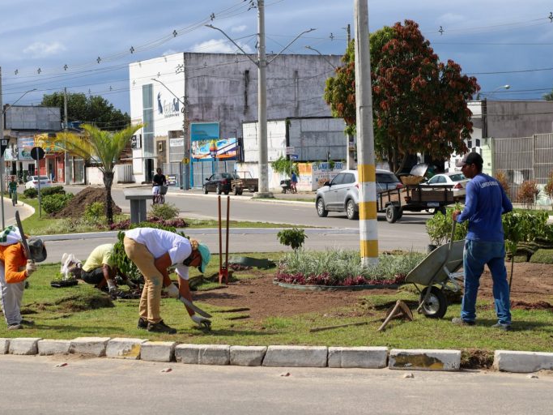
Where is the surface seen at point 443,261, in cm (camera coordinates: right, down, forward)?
(182, 59, 961)

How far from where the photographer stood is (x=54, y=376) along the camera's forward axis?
7.90 m

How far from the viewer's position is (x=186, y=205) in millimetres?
43639

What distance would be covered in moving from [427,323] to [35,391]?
13.9 ft

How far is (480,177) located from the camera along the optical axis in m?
9.15

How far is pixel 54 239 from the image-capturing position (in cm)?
2494

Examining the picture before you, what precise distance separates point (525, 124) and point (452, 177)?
16.0 meters

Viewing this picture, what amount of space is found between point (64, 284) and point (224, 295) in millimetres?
2827

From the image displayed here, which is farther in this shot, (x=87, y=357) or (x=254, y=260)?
(x=254, y=260)

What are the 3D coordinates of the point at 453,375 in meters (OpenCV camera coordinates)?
(1.52, 1.44, 7.56)

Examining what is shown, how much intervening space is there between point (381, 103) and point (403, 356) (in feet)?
112

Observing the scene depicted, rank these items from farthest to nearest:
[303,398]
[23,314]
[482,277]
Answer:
[482,277]
[23,314]
[303,398]

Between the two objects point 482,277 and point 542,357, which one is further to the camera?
point 482,277

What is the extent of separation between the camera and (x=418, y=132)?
41.4m

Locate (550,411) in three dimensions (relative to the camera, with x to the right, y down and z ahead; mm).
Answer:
(1933, 1434, 6202)

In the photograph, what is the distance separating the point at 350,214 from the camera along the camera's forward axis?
99.8 feet

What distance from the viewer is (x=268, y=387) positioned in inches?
286

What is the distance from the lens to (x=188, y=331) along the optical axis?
951cm

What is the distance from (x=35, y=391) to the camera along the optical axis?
23.8 ft

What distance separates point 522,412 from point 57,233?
872 inches

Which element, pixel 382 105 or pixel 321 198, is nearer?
pixel 321 198

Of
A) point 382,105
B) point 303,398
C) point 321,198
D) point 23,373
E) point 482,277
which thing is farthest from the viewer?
point 382,105

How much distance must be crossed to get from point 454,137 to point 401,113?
2744 millimetres
